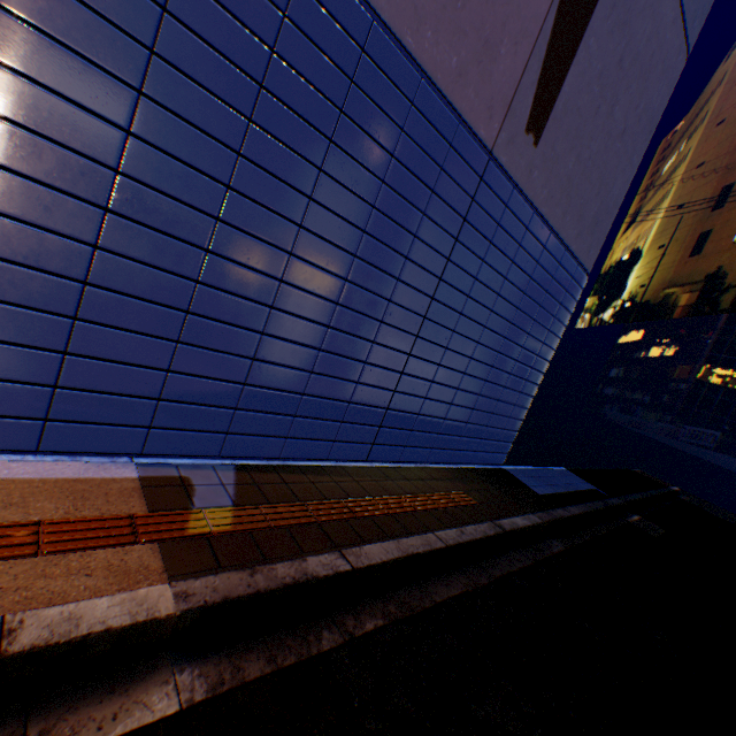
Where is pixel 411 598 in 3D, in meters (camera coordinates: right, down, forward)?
(0.38, 2.04, 3.25)

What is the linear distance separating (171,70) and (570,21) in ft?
17.5

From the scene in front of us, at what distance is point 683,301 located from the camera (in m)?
27.5

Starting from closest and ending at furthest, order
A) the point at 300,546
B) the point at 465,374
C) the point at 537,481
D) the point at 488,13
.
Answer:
the point at 300,546 → the point at 488,13 → the point at 465,374 → the point at 537,481

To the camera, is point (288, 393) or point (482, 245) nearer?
point (288, 393)

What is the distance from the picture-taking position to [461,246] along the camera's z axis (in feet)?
16.6

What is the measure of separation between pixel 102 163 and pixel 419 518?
4390 mm

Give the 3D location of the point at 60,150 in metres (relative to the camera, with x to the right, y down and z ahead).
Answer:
(-2.01, -1.42, 2.40)

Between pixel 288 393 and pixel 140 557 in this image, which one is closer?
pixel 140 557

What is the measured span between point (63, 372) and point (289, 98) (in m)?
2.87

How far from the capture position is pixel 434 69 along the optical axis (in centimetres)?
390

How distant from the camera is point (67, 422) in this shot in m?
2.93

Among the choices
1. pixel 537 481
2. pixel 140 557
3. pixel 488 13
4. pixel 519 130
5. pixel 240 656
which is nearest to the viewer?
pixel 240 656

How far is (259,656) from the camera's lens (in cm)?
224

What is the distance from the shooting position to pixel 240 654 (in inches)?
86.7

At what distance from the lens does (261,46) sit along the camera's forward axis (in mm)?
2885

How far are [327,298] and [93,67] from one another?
242 centimetres

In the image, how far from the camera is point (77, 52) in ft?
7.57

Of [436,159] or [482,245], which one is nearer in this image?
[436,159]

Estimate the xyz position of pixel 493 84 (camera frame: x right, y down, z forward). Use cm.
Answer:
(153, -345, 447)

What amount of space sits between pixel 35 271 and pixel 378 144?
3.16 m

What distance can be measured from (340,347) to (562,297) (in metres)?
5.31

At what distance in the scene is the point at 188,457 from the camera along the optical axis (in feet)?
12.1
